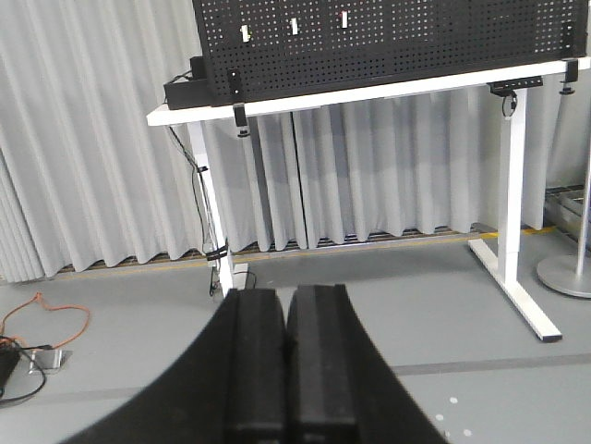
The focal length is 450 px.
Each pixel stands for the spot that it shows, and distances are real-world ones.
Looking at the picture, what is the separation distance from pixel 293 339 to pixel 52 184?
2.202 meters

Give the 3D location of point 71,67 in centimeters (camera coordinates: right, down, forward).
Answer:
(-90.6, -56.1, 193.1)

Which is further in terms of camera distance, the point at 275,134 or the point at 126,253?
the point at 126,253

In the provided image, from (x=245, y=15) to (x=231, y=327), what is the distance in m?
1.156

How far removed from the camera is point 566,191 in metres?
2.076

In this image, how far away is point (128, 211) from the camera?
207.8cm

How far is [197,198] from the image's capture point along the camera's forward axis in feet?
6.730

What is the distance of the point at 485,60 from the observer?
1.183 meters

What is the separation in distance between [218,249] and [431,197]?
1005 mm

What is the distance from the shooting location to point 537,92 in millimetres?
1844

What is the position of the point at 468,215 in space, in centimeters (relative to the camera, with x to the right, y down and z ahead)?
(81.7, 6.6, 205.2)

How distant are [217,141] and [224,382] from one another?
1.928 meters

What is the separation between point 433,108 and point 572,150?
28.45 inches

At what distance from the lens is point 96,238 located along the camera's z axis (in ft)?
7.077

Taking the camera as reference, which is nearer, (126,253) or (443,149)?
(443,149)

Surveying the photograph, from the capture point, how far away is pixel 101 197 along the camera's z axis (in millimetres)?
2095

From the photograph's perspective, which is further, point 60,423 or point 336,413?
point 60,423

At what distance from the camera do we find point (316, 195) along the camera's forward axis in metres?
2.032

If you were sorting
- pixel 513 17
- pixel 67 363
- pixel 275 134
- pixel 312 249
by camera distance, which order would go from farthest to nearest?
pixel 312 249
pixel 275 134
pixel 67 363
pixel 513 17

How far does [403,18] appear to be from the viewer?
114.5cm

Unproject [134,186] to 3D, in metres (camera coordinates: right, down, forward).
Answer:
(-0.692, -0.067, 2.076)

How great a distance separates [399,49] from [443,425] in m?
0.962

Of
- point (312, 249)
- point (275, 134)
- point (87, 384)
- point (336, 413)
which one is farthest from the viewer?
point (312, 249)
